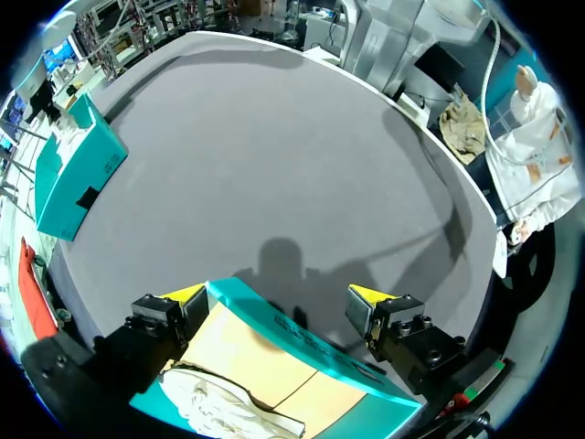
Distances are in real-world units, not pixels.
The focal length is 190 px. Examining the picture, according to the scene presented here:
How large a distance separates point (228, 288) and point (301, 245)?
0.515 feet

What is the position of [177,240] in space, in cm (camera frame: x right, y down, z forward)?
(-19.4, 3.8, 30.6)

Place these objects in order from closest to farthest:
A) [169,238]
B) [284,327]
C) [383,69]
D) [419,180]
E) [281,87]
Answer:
[284,327]
[169,238]
[419,180]
[281,87]
[383,69]

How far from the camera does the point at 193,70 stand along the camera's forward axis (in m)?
0.434

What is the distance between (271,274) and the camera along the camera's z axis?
306 millimetres

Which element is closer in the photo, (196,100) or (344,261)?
(344,261)

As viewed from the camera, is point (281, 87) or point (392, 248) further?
point (281, 87)

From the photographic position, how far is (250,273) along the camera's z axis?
30.4cm

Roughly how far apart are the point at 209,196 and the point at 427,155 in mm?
550

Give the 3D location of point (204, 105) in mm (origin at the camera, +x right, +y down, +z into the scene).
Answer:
(-203, -281, 389)

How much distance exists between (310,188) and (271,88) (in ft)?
0.993

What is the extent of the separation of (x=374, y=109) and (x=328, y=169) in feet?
0.881

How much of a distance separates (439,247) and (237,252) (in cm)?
43.8

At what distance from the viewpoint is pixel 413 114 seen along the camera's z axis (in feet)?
2.496

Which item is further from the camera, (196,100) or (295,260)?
(196,100)

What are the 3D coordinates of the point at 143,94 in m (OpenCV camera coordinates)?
(-0.469, -0.407, 0.400)

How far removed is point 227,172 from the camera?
1.135 ft

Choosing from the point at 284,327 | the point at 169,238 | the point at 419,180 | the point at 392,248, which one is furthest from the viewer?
the point at 419,180

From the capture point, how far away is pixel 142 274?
28.2cm

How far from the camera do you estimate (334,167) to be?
0.366 m

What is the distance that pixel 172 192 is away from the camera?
32.7 cm

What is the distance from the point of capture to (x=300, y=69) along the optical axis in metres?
0.454

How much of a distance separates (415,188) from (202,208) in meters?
0.456
